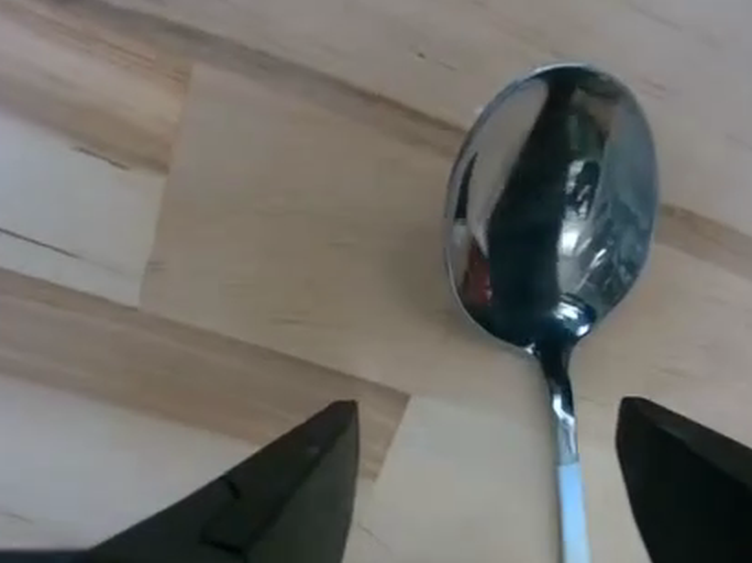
i need the depth for the bowl at 552,202
Roughly is fine.

approximately 9 centimetres

Up or down relative to the camera picture to get the arm pointing at the bowl at 552,202?

up

